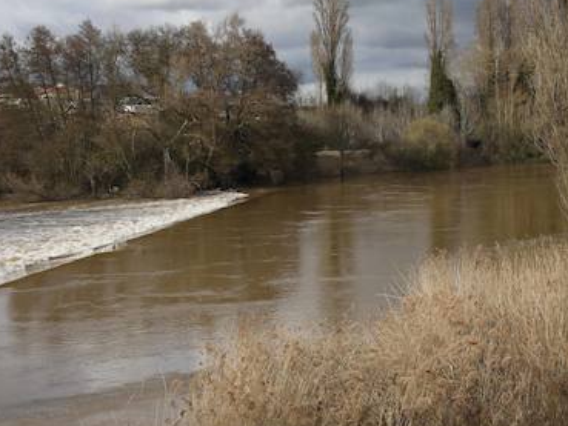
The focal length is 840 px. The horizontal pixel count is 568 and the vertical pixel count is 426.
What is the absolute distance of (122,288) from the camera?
16.7 meters

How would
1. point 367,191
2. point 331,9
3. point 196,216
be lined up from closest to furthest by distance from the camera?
point 196,216 → point 367,191 → point 331,9

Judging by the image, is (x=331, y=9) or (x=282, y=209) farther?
(x=331, y=9)

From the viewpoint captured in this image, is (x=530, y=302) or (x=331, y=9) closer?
(x=530, y=302)

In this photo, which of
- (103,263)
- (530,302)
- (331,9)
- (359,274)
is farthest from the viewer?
(331,9)

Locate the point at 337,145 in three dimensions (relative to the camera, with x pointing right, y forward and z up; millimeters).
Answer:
(3594, 56197, 4549)

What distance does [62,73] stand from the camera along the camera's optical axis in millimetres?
47447

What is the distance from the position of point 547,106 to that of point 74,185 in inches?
1406

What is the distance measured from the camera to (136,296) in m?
15.7

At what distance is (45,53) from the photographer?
4696cm

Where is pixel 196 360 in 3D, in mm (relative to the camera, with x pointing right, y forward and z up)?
(-1112, 10520, -1866)

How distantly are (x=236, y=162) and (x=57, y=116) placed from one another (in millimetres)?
10367

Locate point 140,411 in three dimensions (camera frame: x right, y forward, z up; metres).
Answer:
(-1.48, 8.59, -2.05)

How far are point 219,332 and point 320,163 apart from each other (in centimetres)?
4299

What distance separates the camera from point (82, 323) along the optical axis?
13.4 metres

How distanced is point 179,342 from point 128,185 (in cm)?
3443

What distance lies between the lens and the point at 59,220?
33.6 m

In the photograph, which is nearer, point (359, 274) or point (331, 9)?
point (359, 274)

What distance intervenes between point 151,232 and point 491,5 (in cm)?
3771

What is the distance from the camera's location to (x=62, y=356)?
11315 millimetres

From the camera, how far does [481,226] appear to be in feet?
79.8

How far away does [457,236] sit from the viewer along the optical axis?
2232 cm

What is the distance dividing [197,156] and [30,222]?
14.8 m
